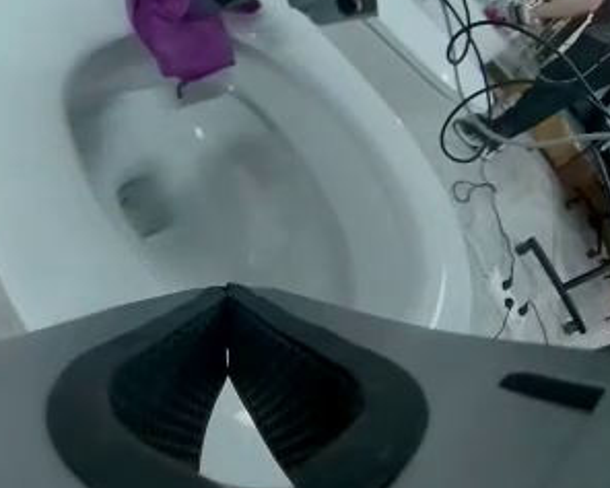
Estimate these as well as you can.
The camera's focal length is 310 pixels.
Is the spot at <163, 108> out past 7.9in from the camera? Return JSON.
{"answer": true}
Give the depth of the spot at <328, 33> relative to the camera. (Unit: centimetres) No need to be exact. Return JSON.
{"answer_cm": 62}
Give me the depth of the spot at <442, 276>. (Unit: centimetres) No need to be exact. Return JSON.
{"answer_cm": 27}
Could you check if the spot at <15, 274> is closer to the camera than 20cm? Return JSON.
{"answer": true}
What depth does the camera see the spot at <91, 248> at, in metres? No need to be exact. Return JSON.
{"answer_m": 0.13}
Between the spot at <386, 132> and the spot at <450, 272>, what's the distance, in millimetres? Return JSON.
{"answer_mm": 140}
